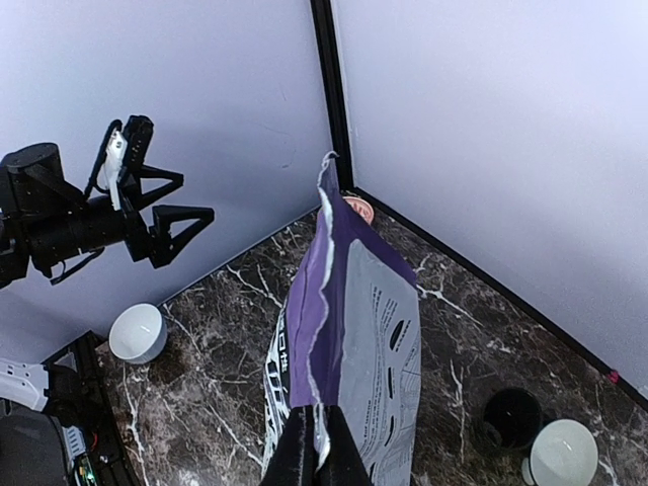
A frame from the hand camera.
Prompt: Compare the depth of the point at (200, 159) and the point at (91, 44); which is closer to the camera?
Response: Should be the point at (91, 44).

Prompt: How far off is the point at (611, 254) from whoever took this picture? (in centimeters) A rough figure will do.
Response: 37 cm.

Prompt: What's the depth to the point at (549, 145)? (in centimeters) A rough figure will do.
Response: About 39 cm from the camera.

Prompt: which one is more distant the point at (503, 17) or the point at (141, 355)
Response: It's the point at (141, 355).

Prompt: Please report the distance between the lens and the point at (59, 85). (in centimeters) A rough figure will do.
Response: The point at (59, 85) sits about 40 cm away.

